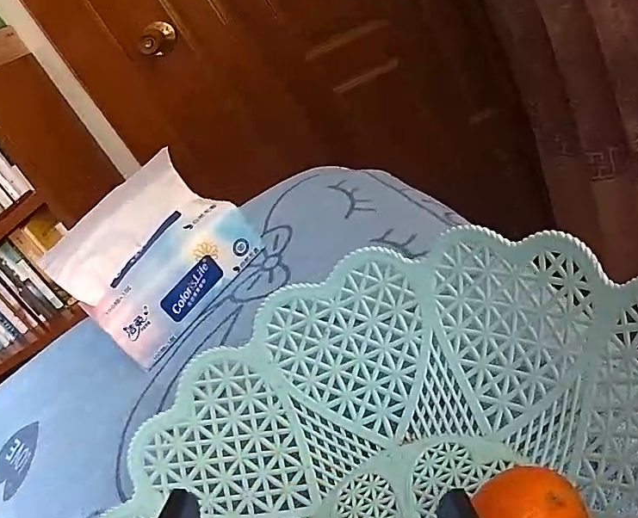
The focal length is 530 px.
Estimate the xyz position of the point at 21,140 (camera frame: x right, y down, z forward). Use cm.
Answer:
(-54.6, -24.7, 86.7)

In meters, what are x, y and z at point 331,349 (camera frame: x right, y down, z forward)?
(0.005, 0.038, 0.220)

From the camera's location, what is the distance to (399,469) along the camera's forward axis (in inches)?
7.53

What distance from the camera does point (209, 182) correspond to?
1148 millimetres

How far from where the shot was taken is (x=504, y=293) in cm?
18.5

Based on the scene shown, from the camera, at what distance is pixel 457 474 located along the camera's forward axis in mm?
176

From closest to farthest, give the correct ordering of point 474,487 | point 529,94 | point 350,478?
point 474,487
point 350,478
point 529,94

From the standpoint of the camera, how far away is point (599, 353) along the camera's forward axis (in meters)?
0.153

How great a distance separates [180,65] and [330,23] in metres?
0.308

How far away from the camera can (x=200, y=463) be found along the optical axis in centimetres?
20.2

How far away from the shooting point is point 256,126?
1.081m

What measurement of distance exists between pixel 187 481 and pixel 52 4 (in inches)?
43.19

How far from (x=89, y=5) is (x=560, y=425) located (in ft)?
3.671

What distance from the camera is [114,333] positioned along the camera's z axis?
1.079 feet

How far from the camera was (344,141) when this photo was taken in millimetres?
1095

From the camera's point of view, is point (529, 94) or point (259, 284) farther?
point (529, 94)

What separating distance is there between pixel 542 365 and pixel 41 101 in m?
1.082

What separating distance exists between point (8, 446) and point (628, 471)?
0.447 meters

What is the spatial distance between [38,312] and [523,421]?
1.218m

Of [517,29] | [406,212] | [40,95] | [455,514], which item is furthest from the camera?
[40,95]

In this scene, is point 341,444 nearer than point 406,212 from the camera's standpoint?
Yes

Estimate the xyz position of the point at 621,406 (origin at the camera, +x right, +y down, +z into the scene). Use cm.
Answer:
(9.5, 4.2, 14.2)

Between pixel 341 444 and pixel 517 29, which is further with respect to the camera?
pixel 517 29
